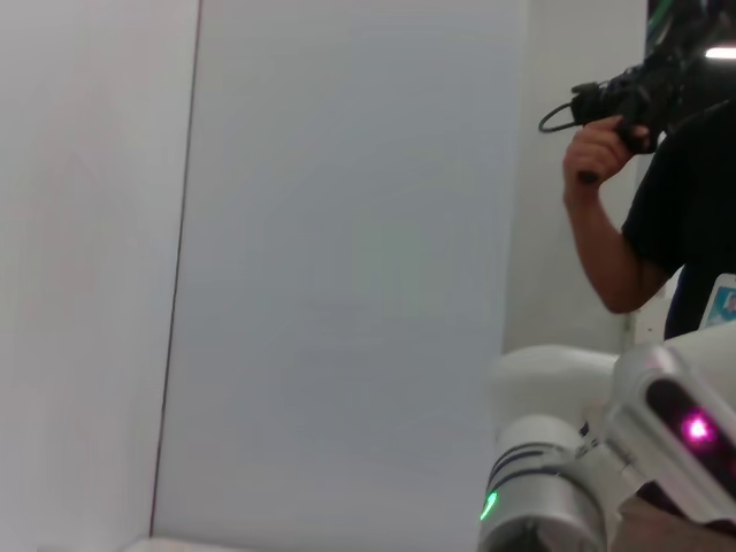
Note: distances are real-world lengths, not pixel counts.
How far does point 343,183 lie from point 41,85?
0.322 m

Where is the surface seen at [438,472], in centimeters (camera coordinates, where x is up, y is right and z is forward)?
(-20.7, 8.4, 75.3)

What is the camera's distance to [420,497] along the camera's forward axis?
754mm

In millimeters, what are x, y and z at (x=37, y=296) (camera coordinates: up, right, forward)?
(-13, -254, 556)

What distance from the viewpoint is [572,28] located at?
1.318m

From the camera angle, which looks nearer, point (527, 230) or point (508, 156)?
point (508, 156)

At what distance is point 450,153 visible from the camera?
0.763 metres

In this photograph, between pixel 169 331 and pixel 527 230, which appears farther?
pixel 527 230

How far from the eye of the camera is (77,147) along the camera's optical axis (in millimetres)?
595

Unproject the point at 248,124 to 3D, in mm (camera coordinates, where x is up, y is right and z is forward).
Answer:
(172, -123, 780)

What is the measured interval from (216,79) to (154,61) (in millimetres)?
88

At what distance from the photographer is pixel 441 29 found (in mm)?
767

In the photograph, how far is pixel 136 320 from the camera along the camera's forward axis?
70.8 centimetres

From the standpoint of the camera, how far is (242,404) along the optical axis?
2.532ft

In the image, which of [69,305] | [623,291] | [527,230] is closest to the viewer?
[69,305]

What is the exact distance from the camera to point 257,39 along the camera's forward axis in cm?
78.3

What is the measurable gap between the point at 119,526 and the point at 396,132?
499 mm

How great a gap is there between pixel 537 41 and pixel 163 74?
83.2 centimetres

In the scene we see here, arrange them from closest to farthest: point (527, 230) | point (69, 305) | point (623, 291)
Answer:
point (69, 305) → point (623, 291) → point (527, 230)

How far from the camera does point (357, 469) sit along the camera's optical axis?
0.761 metres

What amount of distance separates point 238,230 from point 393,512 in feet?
1.149

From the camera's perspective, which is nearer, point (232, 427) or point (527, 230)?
point (232, 427)

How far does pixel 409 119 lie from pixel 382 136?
0.116ft
